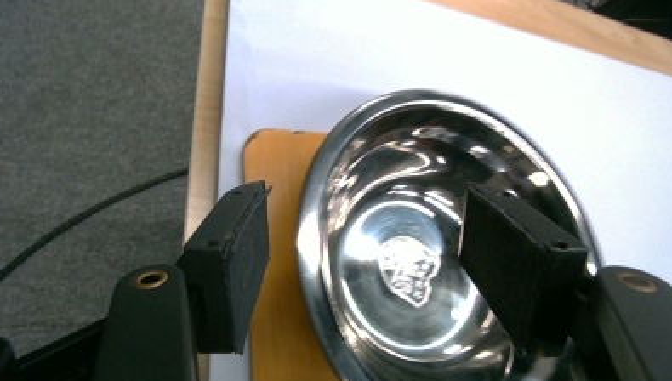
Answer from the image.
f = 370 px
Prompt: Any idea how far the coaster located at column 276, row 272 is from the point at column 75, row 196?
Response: 0.808 m

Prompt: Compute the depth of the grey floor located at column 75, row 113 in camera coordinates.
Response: 0.826 m

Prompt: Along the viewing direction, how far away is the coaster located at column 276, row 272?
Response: 0.156 m

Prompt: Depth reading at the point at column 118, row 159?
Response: 0.825 m

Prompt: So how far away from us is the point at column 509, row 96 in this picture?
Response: 0.263 m

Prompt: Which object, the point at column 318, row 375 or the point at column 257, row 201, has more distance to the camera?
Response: The point at column 318, row 375

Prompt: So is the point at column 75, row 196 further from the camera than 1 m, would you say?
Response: No

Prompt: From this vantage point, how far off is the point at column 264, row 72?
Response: 0.194 m

